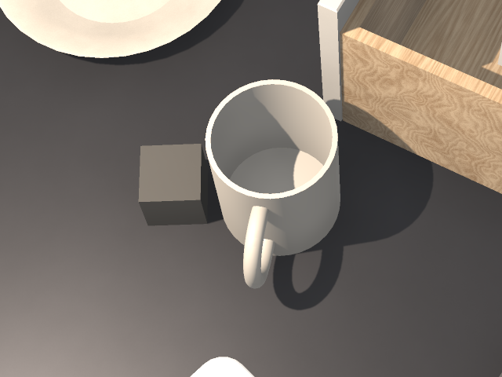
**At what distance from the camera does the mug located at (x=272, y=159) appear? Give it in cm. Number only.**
80.4

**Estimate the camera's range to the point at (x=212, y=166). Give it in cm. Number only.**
71.4

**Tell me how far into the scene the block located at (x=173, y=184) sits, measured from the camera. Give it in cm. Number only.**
76.6

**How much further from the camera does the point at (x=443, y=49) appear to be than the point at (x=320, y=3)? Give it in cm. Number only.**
12.7

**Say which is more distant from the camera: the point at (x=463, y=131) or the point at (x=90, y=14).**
point at (x=90, y=14)

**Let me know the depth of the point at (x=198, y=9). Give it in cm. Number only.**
83.6

